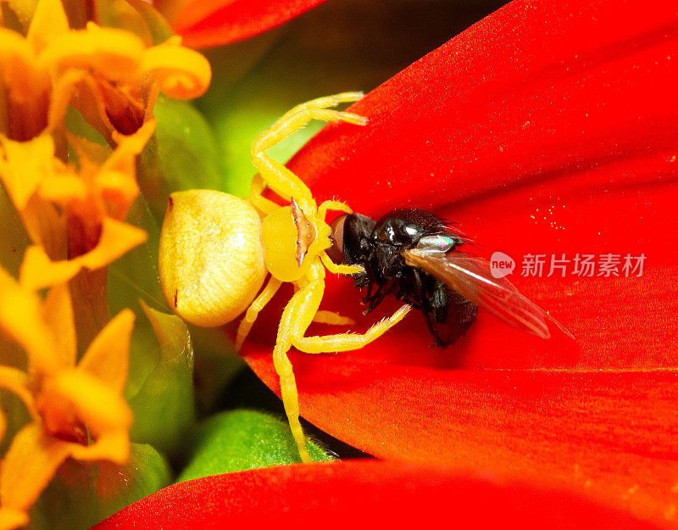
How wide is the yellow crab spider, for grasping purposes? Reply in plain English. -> Around 0.008 m across.
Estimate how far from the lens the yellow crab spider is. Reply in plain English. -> Roughly 0.041 m from the viewpoint.
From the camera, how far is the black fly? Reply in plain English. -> 0.040 m.
